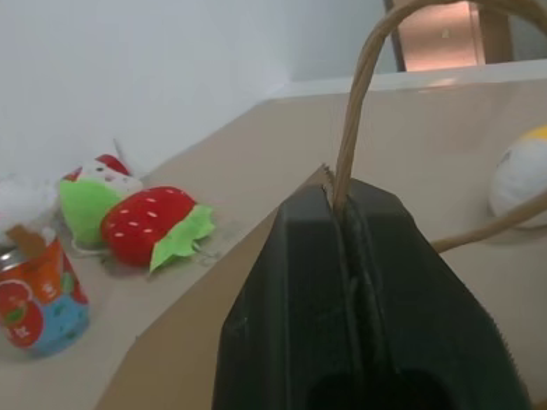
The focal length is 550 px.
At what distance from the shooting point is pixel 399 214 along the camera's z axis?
7.8 cm

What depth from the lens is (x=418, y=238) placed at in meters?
0.07

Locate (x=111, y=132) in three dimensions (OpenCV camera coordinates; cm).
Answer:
(-19.6, -8.9, 66.7)

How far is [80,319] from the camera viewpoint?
413 millimetres

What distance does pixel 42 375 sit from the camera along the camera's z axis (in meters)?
0.39

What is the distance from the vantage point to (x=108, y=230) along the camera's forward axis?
483mm

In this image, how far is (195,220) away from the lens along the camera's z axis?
1.610 feet

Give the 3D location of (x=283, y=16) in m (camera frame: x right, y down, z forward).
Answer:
(0.016, -0.311, 0.891)

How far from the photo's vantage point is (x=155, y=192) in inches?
19.70

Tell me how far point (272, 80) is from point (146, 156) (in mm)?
271

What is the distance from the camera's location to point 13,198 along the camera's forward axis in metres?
0.38

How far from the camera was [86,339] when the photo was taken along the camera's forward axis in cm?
41.2

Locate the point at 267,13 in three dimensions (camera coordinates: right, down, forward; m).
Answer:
(-0.009, -0.307, 0.866)

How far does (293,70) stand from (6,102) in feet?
1.58
